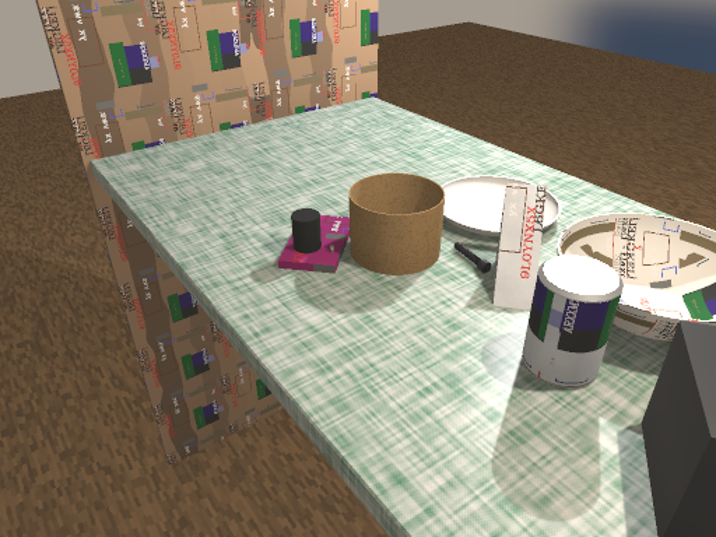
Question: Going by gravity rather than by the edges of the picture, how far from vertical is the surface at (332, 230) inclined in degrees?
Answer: 90°

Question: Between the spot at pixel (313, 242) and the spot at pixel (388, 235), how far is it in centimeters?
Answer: 10.3 cm

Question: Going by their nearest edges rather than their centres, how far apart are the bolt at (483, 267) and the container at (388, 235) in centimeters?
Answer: 1.8 cm

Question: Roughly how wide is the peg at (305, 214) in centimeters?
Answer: 3.7 cm

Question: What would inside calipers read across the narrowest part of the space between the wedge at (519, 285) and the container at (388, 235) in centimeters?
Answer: 7.1 cm

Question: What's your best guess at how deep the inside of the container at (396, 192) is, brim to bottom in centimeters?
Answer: 7.7 cm

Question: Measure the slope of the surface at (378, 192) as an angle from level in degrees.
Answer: 90°

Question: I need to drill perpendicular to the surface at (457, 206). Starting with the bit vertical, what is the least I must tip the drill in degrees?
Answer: 1°

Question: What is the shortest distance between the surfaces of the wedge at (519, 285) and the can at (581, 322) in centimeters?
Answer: 5.3 cm

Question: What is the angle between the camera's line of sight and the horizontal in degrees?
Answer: 33°

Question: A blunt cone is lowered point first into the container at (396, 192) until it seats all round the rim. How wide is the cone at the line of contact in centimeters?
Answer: 11.7 cm

